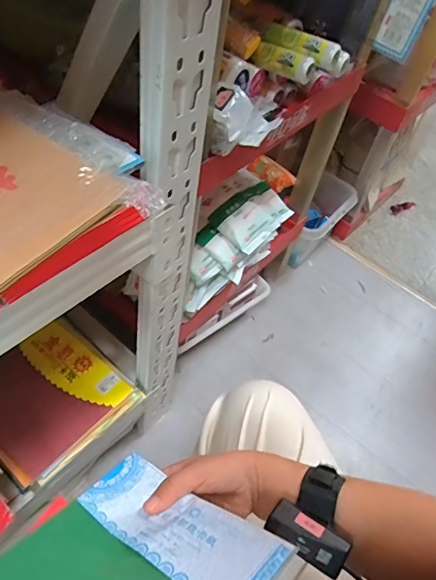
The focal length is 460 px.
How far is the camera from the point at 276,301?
1.273 m

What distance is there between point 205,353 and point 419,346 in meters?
0.571

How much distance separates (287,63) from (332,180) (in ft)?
2.443

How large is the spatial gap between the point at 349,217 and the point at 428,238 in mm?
294

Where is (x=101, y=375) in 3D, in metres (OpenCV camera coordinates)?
(-0.208, 0.152, 0.827)

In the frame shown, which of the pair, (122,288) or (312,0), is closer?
(312,0)

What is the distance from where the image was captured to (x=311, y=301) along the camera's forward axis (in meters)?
1.299

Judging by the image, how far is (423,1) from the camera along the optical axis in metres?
0.778

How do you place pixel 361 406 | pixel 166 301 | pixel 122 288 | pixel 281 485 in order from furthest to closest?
1. pixel 361 406
2. pixel 122 288
3. pixel 166 301
4. pixel 281 485

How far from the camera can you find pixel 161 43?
398mm

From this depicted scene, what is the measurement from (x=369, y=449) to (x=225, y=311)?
0.451m

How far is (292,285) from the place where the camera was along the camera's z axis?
4.353ft

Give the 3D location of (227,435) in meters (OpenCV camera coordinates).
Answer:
(0.014, 0.202, 0.644)

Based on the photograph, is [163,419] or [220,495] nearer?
[220,495]

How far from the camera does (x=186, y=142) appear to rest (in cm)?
50.3

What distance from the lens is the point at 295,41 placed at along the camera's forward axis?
689mm

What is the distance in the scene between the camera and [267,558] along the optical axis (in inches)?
13.57

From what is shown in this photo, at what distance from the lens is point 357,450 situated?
104.3 centimetres

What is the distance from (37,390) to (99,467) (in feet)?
0.839

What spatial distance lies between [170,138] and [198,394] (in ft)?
2.316

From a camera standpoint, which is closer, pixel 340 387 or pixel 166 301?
pixel 166 301

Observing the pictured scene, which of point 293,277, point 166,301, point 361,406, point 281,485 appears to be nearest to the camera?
point 281,485

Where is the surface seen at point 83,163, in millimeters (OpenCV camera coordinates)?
(-105, -99, 362)
